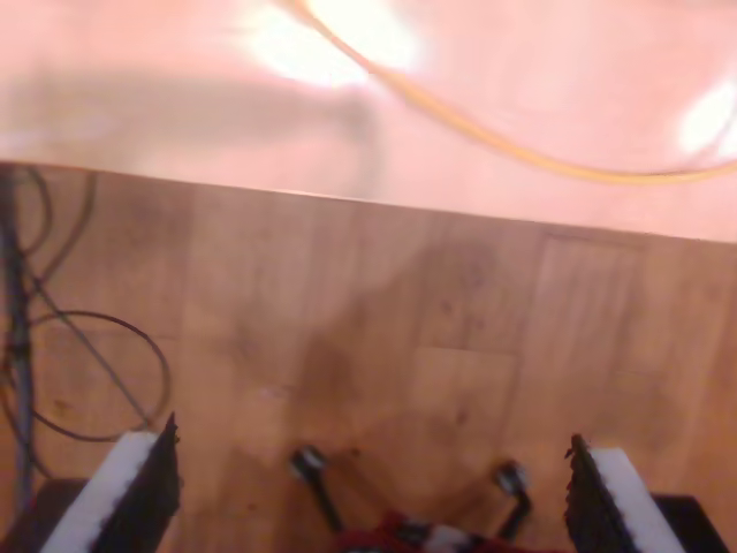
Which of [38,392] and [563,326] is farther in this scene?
[563,326]

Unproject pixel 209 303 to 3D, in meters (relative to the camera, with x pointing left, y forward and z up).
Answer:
(0.268, 1.118, -0.047)

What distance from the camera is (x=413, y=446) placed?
126.5cm

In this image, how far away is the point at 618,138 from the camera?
34.3 centimetres

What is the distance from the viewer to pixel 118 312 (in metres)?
1.10

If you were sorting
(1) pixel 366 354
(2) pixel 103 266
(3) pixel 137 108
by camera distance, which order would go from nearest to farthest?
(3) pixel 137 108 < (2) pixel 103 266 < (1) pixel 366 354

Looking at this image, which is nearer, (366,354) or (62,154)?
(62,154)

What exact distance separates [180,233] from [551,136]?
82.6cm

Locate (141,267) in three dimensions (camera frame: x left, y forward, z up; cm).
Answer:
(36.2, 108.0, 0.9)

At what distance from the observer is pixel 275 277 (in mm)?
1123

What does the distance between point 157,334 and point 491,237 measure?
0.56m

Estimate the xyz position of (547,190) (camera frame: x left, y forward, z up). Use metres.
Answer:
(-0.084, 0.348, 0.041)

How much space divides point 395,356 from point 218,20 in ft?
3.08

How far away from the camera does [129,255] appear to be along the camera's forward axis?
107.1 cm

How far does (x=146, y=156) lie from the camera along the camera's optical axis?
32.7cm

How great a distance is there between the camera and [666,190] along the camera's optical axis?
1.165 feet

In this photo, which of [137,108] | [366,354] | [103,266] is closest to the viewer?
[137,108]

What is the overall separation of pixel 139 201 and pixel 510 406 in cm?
72.4

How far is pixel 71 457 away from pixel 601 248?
948 mm

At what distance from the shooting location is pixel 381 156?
0.34 metres

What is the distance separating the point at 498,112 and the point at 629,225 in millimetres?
91

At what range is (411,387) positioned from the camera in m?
1.23

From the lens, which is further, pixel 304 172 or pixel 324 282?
pixel 324 282
